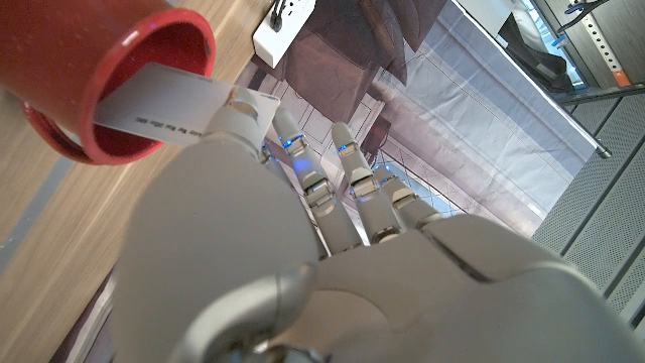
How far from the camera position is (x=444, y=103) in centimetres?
52.3

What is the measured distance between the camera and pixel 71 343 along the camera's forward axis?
1.522 feet

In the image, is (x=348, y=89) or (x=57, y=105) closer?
(x=57, y=105)

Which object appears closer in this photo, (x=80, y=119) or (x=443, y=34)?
(x=80, y=119)

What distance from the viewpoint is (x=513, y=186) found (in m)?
0.582

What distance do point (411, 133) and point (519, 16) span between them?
131.5 cm

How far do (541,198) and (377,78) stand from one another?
0.543 meters

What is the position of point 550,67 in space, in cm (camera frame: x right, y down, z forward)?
(137.1, -66.3, 132.8)

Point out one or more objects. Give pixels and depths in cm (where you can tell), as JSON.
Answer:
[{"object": "pale grey card", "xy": [160, 109]}, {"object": "white power strip", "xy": [287, 24], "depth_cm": 39.9}, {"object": "red cup", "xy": [55, 96], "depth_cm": 9.1}]

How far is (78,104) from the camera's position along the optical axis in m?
0.089

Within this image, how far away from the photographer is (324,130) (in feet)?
1.611

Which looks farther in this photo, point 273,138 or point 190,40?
point 273,138

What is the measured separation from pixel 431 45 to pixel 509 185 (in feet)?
1.248

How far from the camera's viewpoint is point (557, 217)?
120.8 centimetres

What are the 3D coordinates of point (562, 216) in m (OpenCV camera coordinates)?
(1.298, 0.135, 1.194)

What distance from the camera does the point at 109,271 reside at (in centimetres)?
45.5

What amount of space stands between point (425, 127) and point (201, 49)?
500mm

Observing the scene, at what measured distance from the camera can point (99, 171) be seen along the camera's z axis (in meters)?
0.236
